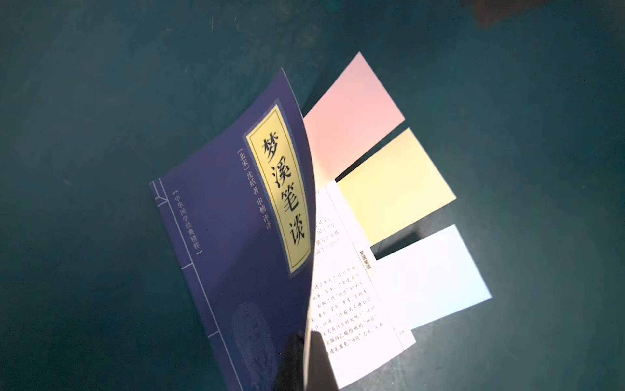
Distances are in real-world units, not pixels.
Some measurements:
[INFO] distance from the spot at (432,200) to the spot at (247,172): 146 millimeters.
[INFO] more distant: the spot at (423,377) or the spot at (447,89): The spot at (447,89).
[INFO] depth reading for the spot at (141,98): 184 millimeters.
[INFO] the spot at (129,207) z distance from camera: 170 millimeters.
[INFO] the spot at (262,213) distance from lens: 164 millimeters.
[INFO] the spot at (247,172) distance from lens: 170 millimeters.
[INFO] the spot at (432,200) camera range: 171 millimeters.
